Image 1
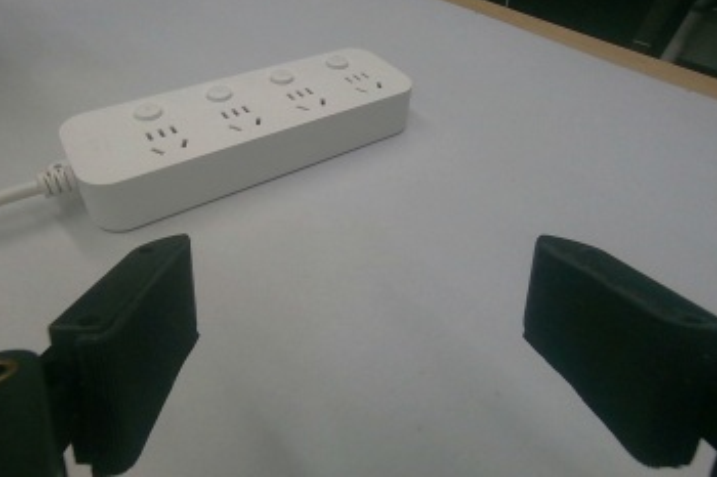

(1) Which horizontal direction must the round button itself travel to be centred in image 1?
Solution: right
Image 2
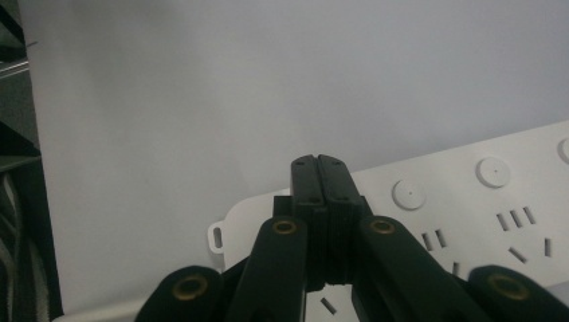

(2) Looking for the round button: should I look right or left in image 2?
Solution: right
